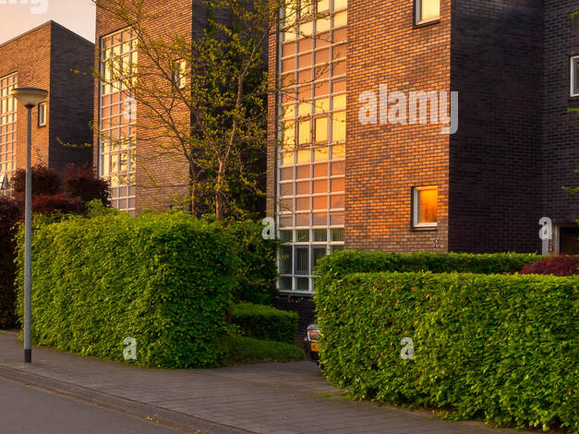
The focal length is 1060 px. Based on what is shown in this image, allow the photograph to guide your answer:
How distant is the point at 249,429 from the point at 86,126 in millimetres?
33112

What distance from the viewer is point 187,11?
2950 cm

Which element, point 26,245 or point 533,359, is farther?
point 26,245

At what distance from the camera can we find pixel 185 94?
2228cm

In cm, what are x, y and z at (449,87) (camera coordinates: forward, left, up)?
(2059, -312, 254)

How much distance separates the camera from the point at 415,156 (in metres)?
21.3

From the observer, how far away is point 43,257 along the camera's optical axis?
65.9ft

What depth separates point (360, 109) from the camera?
2315 cm

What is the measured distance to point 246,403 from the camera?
12.5 m

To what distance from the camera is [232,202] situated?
69.5 ft

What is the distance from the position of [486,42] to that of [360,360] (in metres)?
10.2

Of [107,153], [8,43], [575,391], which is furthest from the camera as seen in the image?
[8,43]

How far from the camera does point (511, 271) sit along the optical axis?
1624 centimetres

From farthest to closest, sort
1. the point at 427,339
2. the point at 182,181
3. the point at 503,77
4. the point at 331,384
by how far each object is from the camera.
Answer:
the point at 182,181 > the point at 503,77 > the point at 331,384 > the point at 427,339

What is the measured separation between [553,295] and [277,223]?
16714mm

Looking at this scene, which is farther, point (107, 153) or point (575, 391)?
point (107, 153)

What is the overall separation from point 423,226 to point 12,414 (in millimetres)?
10506

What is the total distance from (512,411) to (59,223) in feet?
38.0

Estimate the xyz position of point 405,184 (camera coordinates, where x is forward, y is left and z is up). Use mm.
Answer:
(21558, -2365, 663)

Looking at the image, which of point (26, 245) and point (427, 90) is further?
point (427, 90)

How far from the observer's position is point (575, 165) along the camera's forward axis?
20.3 meters

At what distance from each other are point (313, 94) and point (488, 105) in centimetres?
551

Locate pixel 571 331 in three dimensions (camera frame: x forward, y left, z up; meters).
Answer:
(9.71, -2.60, -1.06)
